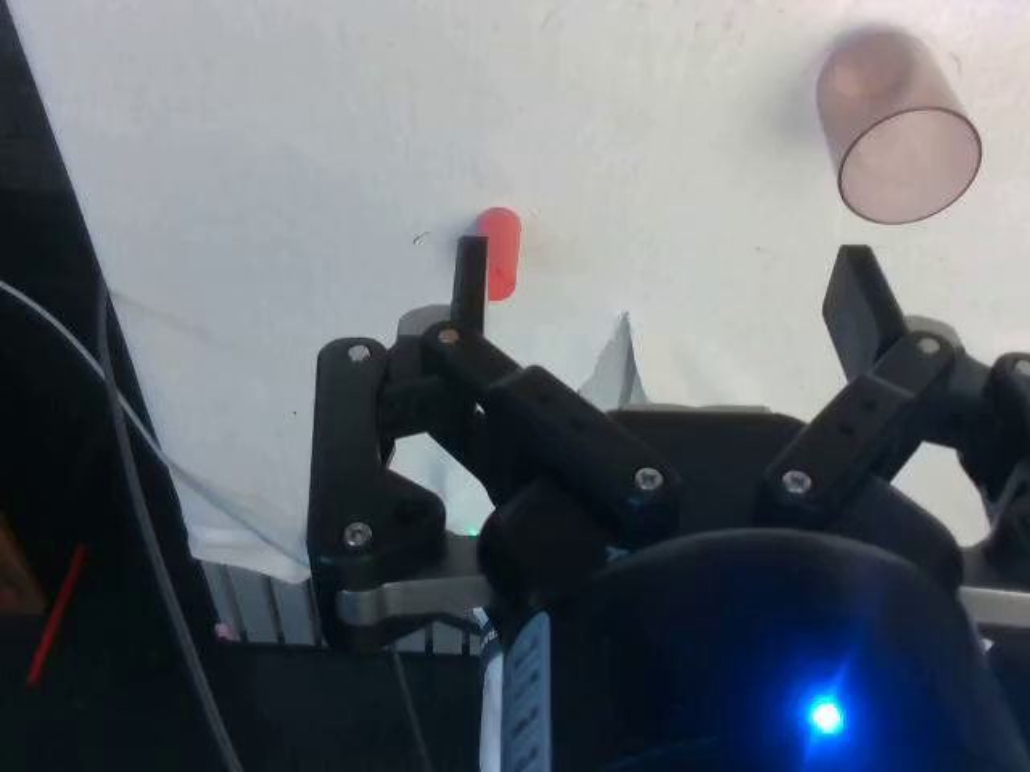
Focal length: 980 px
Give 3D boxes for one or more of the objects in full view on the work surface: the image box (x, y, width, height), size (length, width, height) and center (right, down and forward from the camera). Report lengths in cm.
1. transparent brown cup: [818, 29, 164, 195]; [6.5, 6.1, 9.1]; [19.7, -14.2, 52.3] cm

